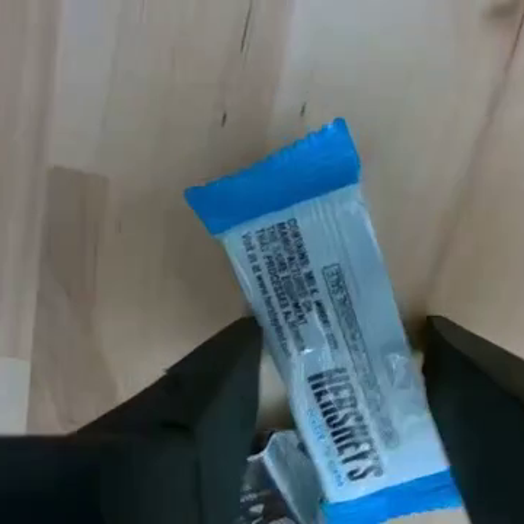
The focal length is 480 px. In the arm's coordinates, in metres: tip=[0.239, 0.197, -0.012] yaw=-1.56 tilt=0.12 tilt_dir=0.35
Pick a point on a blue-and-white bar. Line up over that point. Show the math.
Blue-and-white bar: at (325, 350)
Where the gripper would land: (352, 340)
Offset right in the picture ~ -0.006 m
Offset up in the picture ~ 0.004 m
Picture right, in the arm's axes = (cos(yaw), sin(yaw)) = (cos(-1.56), sin(-1.56)) = (0.011, -1.000)
Picture up, in the arm's axes = (-sin(yaw), cos(yaw)) = (1.000, 0.011)
Move = offset right * picture right + offset up * picture up = -0.006 * (0.011, -1.000) + 0.004 * (1.000, 0.011) = (0.004, 0.006) m
Target = tip + move = (0.239, 0.197) + (0.004, 0.006) = (0.243, 0.203) m
Distance to move = sqrt(0.004**2 + 0.006**2) = 0.007 m
Lined up to begin with (within 0.02 m)? 0.007 < 0.02, so yes
